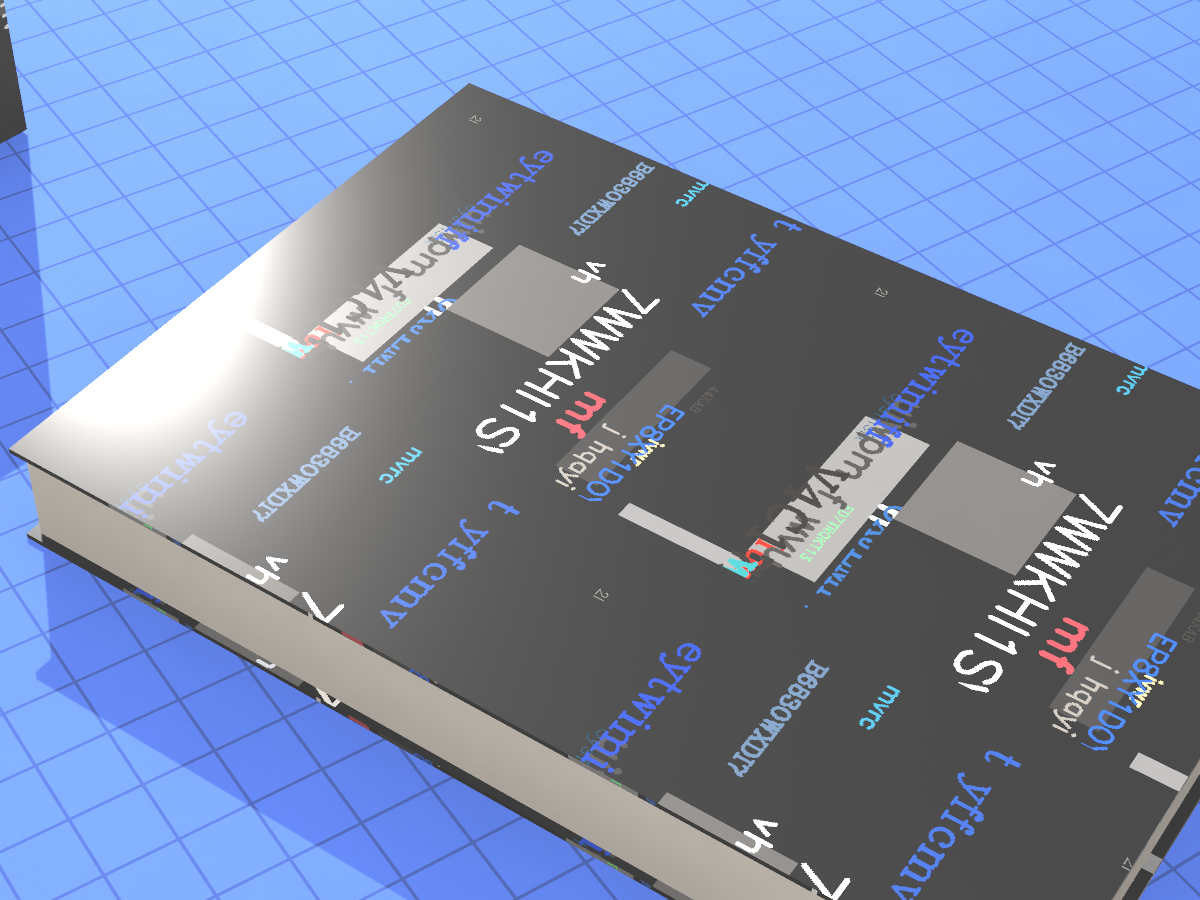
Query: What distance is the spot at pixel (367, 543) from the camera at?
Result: Around 0.376 metres
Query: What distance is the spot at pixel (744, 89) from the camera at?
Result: Around 0.506 metres
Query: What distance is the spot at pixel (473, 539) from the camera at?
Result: Around 0.377 metres
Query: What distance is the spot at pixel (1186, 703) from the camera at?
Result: Around 0.356 metres
